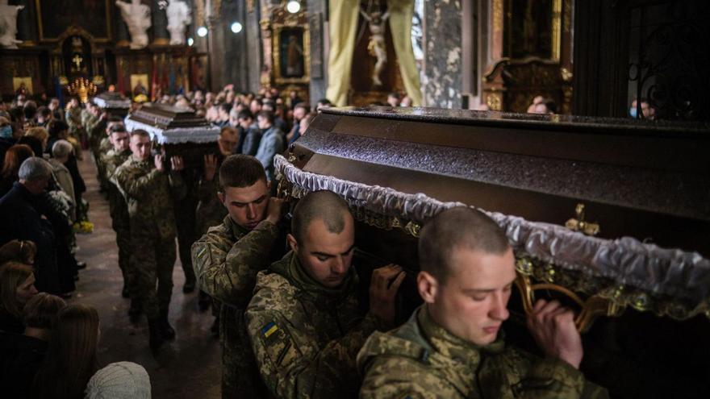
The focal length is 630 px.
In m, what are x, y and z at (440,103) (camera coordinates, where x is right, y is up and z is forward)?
(1.11, 1.25, 8.23)

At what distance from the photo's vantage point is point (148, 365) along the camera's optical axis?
14.1 ft

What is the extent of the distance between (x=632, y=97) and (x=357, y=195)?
486 centimetres

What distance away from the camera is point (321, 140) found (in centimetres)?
265

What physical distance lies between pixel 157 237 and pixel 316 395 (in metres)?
3.46

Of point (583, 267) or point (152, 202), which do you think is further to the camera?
point (152, 202)

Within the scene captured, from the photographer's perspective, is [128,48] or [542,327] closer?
[542,327]

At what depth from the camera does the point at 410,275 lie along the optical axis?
6.03 feet

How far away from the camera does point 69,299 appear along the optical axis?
18.5 ft

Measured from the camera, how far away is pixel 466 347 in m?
1.31

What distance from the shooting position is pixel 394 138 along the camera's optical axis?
2.22 metres

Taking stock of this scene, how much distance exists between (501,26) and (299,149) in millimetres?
5177

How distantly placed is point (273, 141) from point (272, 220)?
4.48 m

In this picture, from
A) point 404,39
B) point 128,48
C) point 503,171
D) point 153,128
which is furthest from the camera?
point 128,48

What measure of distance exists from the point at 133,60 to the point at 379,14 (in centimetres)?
1563

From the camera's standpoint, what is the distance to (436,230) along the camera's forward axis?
4.21ft

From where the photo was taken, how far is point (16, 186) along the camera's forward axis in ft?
14.1

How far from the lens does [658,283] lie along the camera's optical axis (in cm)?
118

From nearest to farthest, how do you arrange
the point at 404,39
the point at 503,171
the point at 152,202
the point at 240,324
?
1. the point at 503,171
2. the point at 240,324
3. the point at 152,202
4. the point at 404,39

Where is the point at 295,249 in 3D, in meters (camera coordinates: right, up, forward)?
(-0.17, -0.15, 1.84)

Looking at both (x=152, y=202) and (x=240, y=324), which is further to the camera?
(x=152, y=202)

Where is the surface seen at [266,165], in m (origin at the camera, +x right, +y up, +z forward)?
(-0.92, 0.35, 6.56)

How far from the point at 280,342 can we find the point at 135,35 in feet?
84.8
